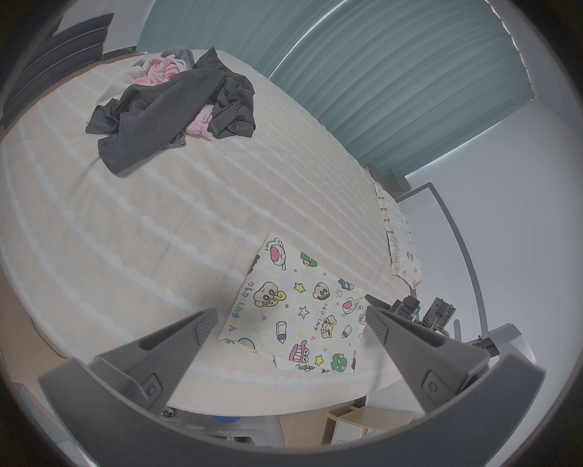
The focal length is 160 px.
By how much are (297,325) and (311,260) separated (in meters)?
0.142

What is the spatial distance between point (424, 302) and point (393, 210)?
66.0cm

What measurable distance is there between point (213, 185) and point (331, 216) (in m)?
0.384

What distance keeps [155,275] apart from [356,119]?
167.5 cm

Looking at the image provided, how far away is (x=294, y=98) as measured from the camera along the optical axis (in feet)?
3.671

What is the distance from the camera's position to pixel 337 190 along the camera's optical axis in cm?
65.8

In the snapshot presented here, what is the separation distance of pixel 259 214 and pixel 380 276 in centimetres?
58.8

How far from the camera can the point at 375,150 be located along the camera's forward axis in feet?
4.513

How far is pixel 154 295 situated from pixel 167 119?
0.994 ft

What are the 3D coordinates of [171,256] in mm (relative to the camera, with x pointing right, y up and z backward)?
(-181, -35, -202)

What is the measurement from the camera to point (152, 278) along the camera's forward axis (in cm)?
17.3

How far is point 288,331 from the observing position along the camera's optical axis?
245 mm

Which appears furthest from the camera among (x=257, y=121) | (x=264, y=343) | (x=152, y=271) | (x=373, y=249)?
(x=373, y=249)

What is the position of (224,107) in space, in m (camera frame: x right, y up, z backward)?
(-0.173, 0.329, -0.323)

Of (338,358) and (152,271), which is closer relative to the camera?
(152,271)

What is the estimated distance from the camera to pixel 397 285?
2.399 ft

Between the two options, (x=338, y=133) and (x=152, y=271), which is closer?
(x=152, y=271)

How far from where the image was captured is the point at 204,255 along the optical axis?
0.772 feet

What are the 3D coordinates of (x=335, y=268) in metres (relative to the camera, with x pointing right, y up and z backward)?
(0.131, -0.099, -0.437)

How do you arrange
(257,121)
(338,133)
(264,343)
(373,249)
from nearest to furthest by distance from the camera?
(264,343) → (257,121) → (373,249) → (338,133)

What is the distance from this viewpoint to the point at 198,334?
0.073 meters

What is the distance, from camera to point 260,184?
377 millimetres

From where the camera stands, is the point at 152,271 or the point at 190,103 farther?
the point at 190,103
